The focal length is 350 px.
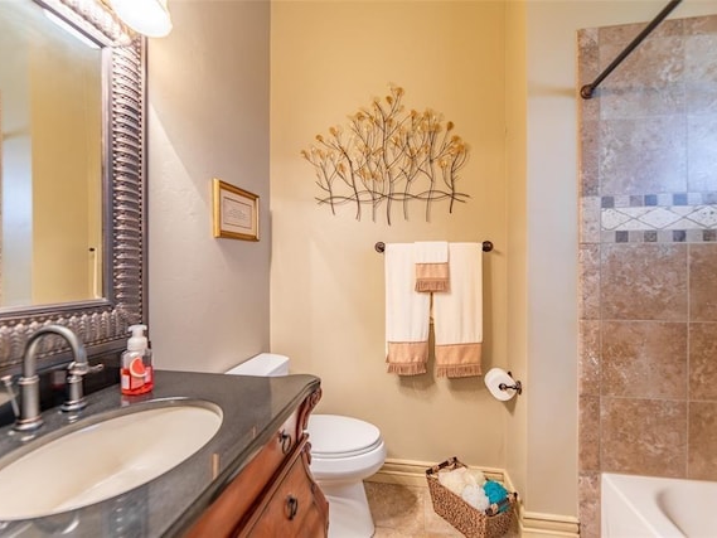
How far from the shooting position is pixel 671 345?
1.33 m

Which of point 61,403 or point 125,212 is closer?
point 61,403

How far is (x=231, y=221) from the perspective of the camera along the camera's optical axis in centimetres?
159

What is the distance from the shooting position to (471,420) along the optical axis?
1845 millimetres

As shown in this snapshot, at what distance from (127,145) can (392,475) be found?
6.34ft

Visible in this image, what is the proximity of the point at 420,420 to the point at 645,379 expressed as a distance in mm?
1036

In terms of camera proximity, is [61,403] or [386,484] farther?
[386,484]

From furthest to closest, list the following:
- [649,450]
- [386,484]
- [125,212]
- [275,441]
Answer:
1. [386,484]
2. [649,450]
3. [125,212]
4. [275,441]

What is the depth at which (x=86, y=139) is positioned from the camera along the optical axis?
913 millimetres

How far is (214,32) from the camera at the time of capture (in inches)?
59.0

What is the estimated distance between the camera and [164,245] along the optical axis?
1198 millimetres

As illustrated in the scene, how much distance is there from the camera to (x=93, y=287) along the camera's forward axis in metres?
0.92

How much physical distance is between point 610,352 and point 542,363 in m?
0.26

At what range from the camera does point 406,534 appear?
155 centimetres

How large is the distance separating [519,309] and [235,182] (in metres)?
1.43

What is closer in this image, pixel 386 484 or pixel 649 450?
pixel 649 450

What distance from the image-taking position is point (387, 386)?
1926 mm

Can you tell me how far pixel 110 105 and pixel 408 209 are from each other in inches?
52.8

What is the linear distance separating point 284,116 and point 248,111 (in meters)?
0.28

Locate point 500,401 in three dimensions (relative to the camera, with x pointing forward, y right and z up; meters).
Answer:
(1.80, 0.75, -0.69)

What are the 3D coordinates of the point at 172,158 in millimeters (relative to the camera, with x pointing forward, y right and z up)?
(1227, -650, 387)

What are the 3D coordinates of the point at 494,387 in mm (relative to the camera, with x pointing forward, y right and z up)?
(1601, 633, -550)

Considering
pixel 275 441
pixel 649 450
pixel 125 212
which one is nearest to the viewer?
pixel 275 441
